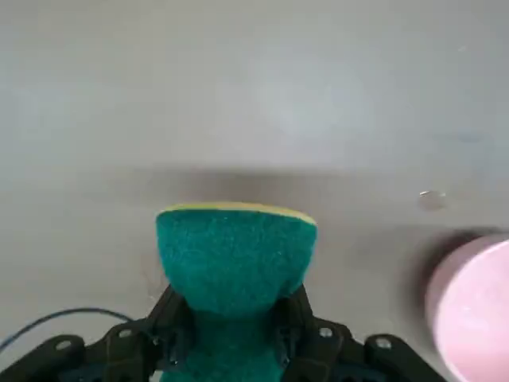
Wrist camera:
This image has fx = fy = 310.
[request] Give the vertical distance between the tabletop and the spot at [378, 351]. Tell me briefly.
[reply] Measured up from the tabletop, the spot at [378, 351] is at 19.5 cm.
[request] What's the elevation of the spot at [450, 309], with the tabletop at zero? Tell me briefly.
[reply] The spot at [450, 309] is 2.1 cm above the tabletop.
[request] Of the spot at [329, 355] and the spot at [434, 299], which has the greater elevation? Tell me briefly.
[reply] The one that's higher is the spot at [329, 355].
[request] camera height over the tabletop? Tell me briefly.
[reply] The camera is 27.8 cm above the tabletop.
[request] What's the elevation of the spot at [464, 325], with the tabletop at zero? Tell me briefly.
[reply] The spot at [464, 325] is 2.1 cm above the tabletop.
